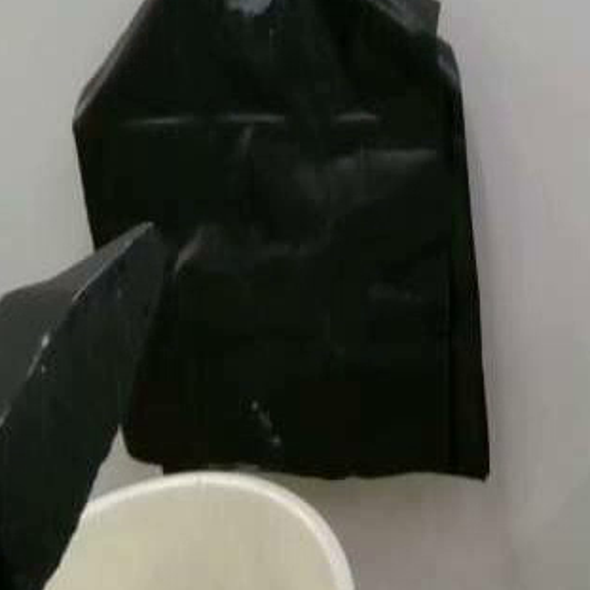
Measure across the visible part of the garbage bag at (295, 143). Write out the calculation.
Physical size ≈ 31.4 cm
Opposite edges: (81, 161), (463, 129)
Size in the image = sqrt((463 - 81)^2 + (161 - 129)^2) = 383 px
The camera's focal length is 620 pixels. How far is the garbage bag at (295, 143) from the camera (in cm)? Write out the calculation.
Depth = focal length * physical size / size in the image = 620 * 31.4 / 383 = 50.8 cm
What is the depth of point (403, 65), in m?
0.45
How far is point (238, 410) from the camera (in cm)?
55.1
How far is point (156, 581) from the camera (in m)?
0.46
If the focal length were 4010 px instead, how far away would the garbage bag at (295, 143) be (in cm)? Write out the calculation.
Depth = focal length * physical size / size in the image = 4010 * 31.4 / 383 = 328.8 cm
